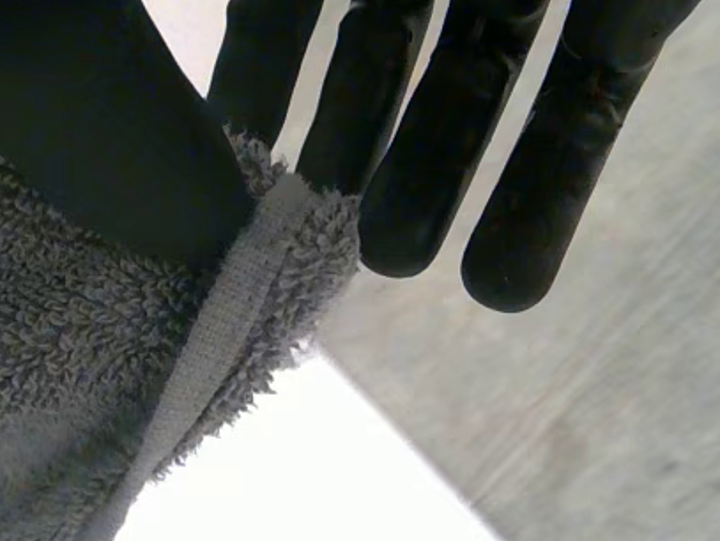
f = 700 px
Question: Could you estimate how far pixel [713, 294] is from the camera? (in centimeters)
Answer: 58.3 centimeters

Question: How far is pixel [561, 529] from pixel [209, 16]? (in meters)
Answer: 0.673 meters

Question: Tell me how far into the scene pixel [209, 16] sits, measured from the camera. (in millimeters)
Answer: 829 millimeters

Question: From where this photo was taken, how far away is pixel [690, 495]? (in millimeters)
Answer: 573 millimeters

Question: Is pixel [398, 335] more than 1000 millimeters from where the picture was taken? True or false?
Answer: false

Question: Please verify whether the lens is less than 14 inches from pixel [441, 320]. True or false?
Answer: false

